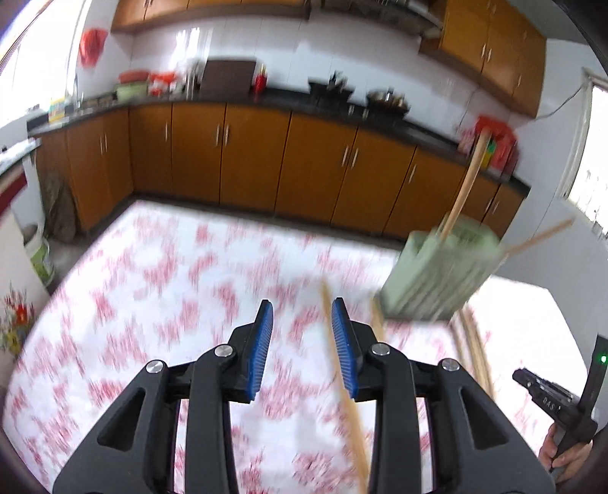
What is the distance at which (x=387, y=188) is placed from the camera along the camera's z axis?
1.373 meters

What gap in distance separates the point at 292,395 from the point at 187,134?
58.10 inches

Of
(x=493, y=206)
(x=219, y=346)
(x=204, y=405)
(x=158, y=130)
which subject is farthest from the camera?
(x=493, y=206)

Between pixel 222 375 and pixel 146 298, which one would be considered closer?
pixel 222 375

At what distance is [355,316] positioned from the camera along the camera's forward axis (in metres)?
0.288

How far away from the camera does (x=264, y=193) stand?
144.7 centimetres

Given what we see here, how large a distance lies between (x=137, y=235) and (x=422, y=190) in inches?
59.71

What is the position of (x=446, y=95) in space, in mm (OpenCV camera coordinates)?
(1193, -1259, 1373)

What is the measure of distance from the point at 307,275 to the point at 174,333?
192 mm

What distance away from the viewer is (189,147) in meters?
1.249

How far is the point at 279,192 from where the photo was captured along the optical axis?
143.8 centimetres

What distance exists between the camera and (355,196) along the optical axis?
142.4 cm

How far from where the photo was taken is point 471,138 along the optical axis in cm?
146.6

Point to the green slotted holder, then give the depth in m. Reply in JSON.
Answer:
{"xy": [436, 273], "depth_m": 0.223}

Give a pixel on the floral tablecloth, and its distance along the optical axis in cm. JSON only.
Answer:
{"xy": [152, 288], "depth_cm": 24.8}

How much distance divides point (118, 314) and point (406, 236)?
1692 millimetres

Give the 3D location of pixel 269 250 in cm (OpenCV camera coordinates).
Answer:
(-5.0, 0.6, 34.9)

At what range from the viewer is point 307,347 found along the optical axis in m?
0.242

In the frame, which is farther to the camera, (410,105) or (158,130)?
(410,105)
